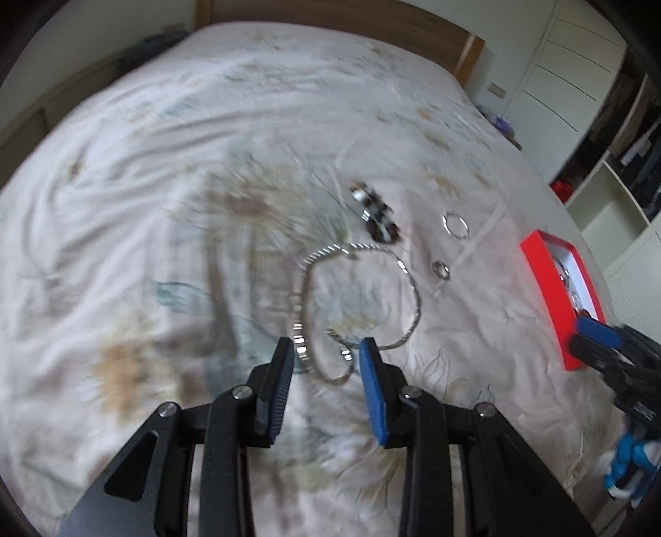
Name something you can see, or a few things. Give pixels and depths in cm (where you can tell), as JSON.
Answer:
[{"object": "small ring", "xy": [441, 271]}, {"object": "dark beaded bracelet", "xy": [376, 212]}, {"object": "silver chain necklace", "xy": [359, 298]}, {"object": "thin silver bangle", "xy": [455, 225]}, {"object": "red box", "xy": [541, 284], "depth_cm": 25.7}]

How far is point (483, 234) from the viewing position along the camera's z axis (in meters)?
0.29

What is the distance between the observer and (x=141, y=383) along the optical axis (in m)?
0.11

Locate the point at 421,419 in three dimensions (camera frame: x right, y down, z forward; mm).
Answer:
(28, 42, 63)

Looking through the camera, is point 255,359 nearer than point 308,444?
No

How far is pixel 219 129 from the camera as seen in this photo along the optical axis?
27.4 cm

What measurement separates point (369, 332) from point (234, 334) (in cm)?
9.8

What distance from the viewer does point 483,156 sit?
0.45 m

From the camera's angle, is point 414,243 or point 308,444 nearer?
point 308,444

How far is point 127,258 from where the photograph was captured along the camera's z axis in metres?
0.16

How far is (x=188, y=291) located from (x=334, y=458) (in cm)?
14.0

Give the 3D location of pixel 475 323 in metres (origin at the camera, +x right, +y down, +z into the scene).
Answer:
(0.142, 0.043, 0.210)

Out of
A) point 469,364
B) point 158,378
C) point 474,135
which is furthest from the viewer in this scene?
point 474,135

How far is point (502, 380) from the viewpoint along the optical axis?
0.588 ft

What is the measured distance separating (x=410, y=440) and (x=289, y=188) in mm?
236

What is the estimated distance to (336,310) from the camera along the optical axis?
192 mm

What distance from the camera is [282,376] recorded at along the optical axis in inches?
3.60

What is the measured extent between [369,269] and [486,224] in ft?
0.70
